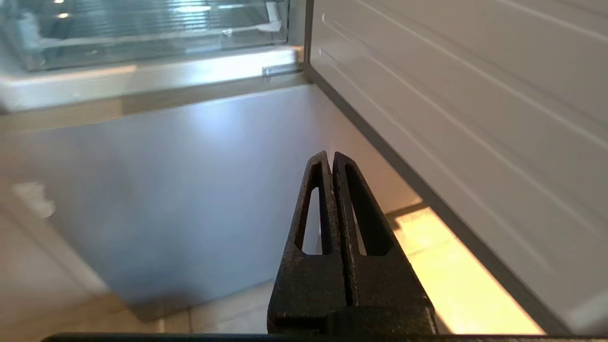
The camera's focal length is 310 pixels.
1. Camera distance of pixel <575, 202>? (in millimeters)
212 mm
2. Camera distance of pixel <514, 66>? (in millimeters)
224 mm
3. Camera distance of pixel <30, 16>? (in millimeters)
474 mm
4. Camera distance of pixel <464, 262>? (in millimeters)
1243 mm
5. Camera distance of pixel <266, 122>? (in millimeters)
634 mm
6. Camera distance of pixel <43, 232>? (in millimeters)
716 mm
